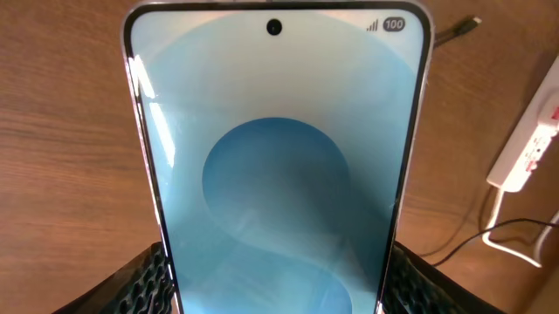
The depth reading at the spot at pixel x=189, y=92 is 7.0 centimetres.
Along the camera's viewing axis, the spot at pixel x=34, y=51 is 19.5 centimetres out.
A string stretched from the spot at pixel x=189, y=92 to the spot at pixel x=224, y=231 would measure 4.1 centimetres.
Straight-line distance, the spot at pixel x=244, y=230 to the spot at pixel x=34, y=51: 21.8 centimetres.
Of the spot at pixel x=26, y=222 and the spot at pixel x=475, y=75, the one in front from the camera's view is the spot at pixel x=26, y=222.
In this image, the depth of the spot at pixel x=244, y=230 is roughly 8.4 centimetres.
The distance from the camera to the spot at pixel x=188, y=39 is 6.6 centimetres.
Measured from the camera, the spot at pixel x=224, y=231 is 8.4 centimetres away.
